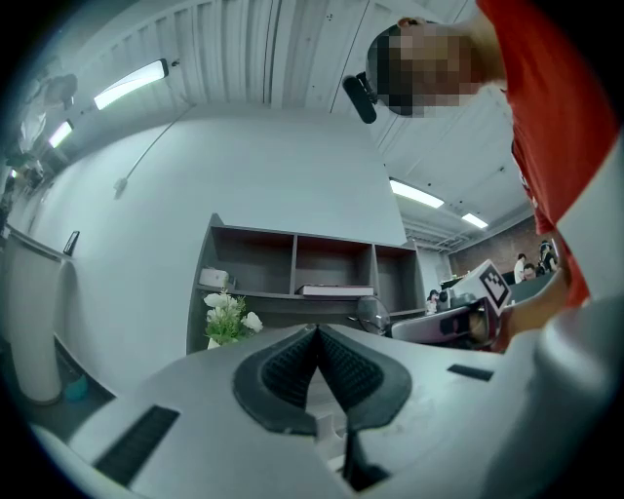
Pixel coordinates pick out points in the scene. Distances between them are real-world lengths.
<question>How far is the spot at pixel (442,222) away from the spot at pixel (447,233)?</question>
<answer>roughly 48.5 cm</answer>
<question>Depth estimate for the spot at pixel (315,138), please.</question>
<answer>roughly 103.6 cm</answer>
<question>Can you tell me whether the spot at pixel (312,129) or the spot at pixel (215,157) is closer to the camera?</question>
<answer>the spot at pixel (215,157)</answer>
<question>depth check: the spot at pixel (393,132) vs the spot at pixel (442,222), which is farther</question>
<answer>the spot at pixel (442,222)</answer>
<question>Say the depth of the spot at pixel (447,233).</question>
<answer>roughly 253.2 cm</answer>
